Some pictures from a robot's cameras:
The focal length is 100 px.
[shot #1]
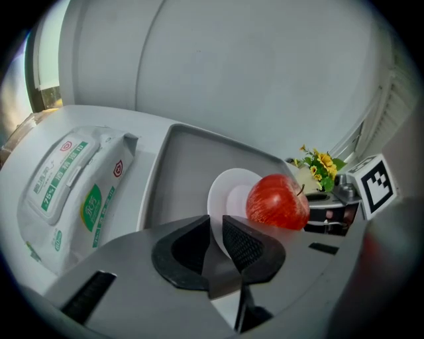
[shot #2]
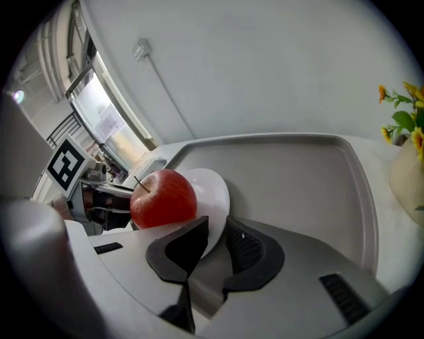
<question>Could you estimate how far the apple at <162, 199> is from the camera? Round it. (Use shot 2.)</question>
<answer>10 cm</answer>
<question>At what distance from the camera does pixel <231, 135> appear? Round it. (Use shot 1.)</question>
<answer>46 cm</answer>
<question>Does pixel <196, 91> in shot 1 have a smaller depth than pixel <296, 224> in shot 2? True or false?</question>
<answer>False</answer>
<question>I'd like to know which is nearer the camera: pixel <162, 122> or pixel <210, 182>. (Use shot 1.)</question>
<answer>Pixel <210, 182></answer>
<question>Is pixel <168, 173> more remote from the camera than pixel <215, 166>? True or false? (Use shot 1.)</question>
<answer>False</answer>
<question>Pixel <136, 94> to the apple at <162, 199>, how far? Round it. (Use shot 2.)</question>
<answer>70 cm</answer>
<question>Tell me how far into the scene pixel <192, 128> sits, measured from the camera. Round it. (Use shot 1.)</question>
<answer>21 cm</answer>
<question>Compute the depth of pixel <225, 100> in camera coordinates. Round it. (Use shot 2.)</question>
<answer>33 cm</answer>
